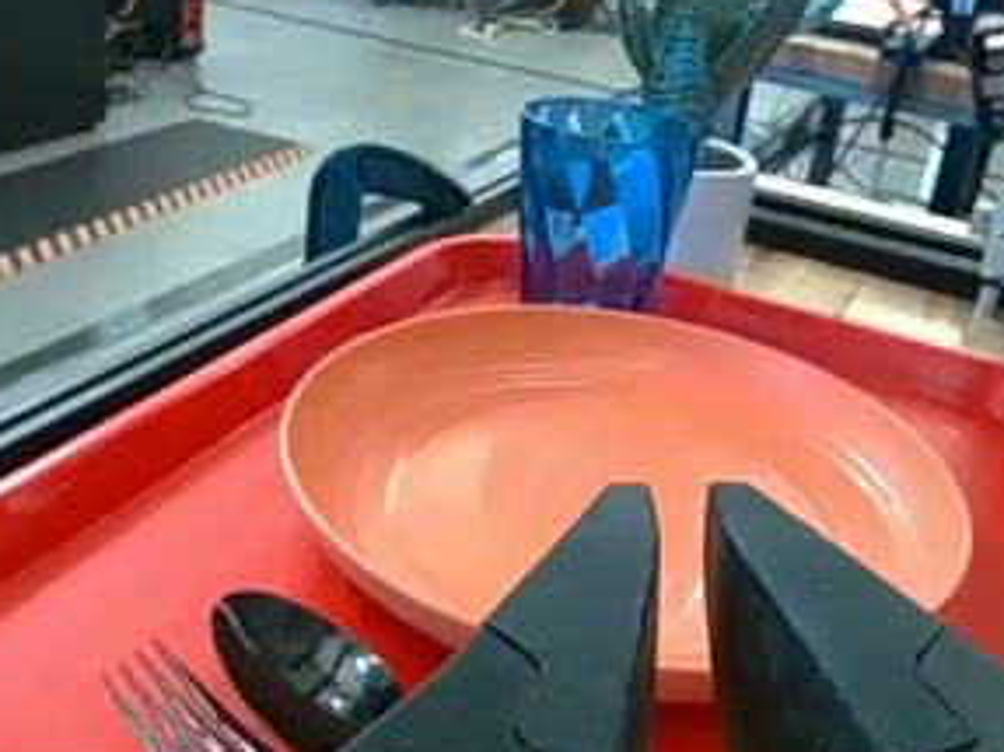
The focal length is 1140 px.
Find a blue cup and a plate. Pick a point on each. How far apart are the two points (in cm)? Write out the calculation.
Blue cup: at (606, 152), depth ≈ 51.8 cm
Plate: at (477, 414), depth ≈ 47.5 cm
Gap in the image plane ≈ 12.9 cm
Depth gap = 51.8 - 47.5 = 4.3 cm
Straight-line distance = sqrt(gap in the image plane^2 + depth gap^2) = sqrt(12.9^2 + 4.3^2) = 13.6 cm
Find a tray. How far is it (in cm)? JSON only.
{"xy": [85, 557], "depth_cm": 36.9}
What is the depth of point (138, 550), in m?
0.38
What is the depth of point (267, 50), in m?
4.91
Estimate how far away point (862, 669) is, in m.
0.07
